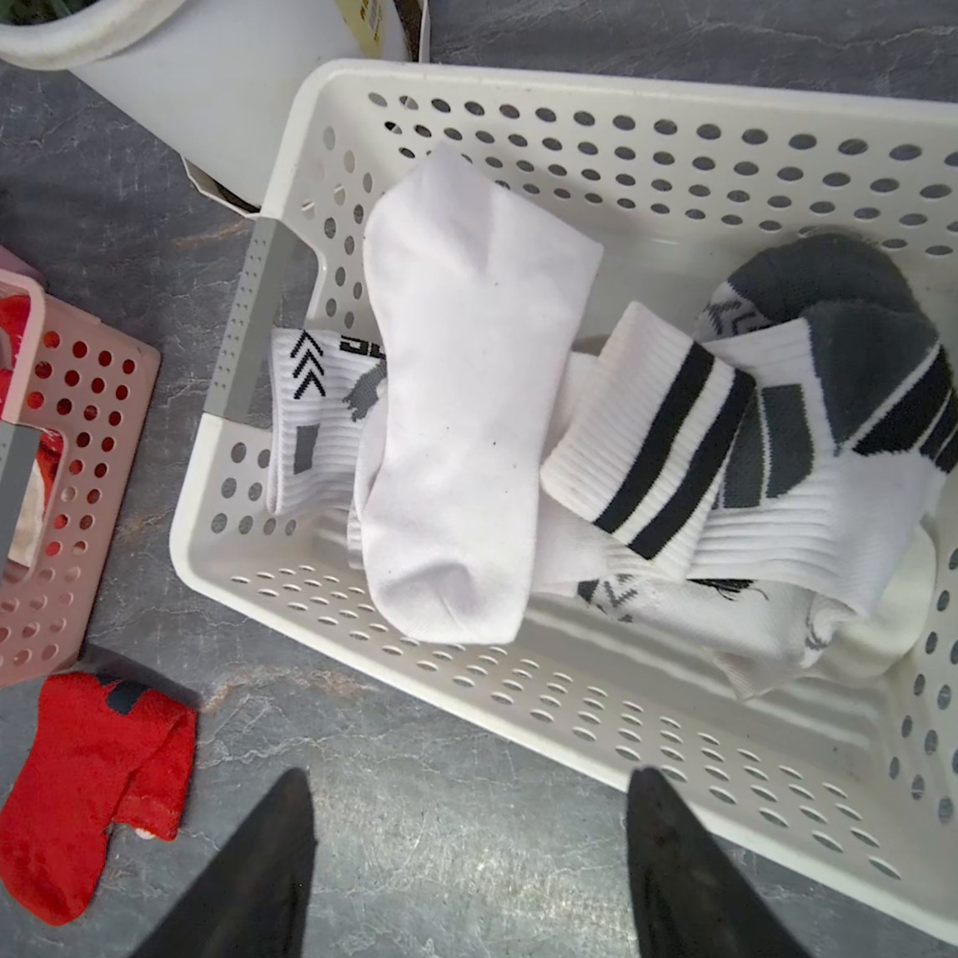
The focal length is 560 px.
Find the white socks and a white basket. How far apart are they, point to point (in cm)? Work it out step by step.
White socks: pixel (468, 389), depth: about 21.0 cm
White basket: pixel (699, 91), depth: about 18.1 cm
Gap in the image plane: about 11.3 cm
Depth gap = 21.0 - 18.1 = 2.9 cm
Straight-line distance = sqrt(gap in the image plane^2 + depth gap^2) = sqrt(11.3^2 + 2.9^2) = 11.7 cm
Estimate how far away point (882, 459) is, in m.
0.177
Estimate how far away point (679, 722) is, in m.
0.222
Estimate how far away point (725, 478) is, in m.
0.197
